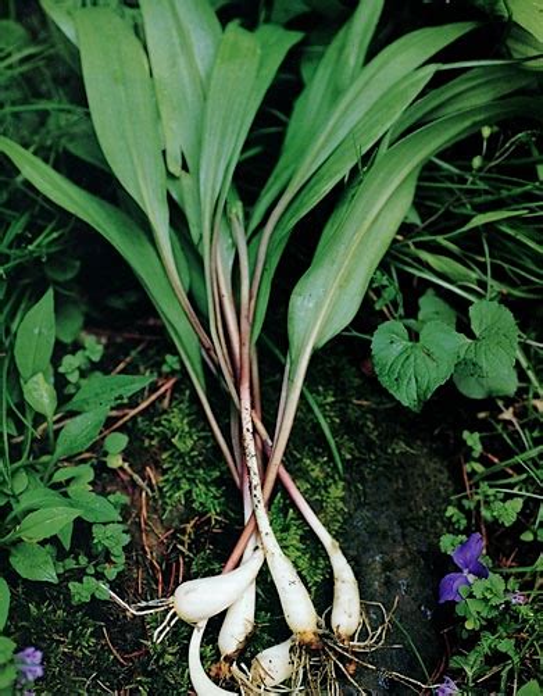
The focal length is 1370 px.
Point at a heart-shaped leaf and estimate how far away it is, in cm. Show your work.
Position in the image: (489, 353)
Edge pixels: (482, 398), (496, 302)
Size in pixels = √((496 - 482)² + (398 - 302)²) = 97 px
Real size ≈ 4.7 cm
Depth = focal length · real size / size in pixels = 1370 · 4.7 / 97 = 66.4 cm
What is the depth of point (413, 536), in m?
0.674
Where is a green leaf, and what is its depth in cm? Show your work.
Position in the image: (125, 110)
Edge pixels: (95, 7), (167, 246)
Size in pixels = √((167 - 95)² + (246 - 7)²) = 250 px
Real size ≈ 12.4 cm
Depth = focal length · real size / size in pixels = 1370 · 12.4 / 250 = 68.0 cm
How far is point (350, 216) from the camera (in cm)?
67.4
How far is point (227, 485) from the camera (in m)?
0.680
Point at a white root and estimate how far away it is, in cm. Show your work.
Position in the image: (272, 550)
Edge pixels: (242, 395), (306, 642)
Size in pixels = √((306 - 242)² + (642 - 395)²) = 255 px
Real size ≈ 11.7 cm
Depth = focal length · real size / size in pixels = 1370 · 11.7 / 255 = 62.9 cm
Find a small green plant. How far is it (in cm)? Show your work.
Position in the image: (447, 352)
Edge pixels: (374, 359), (517, 346)
Size in pixels = √((517 - 374)² + (359 - 346)²) = 144 px
Real size ≈ 6.9 cm
Depth = focal length · real size / size in pixels = 1370 · 6.9 / 144 = 65.6 cm
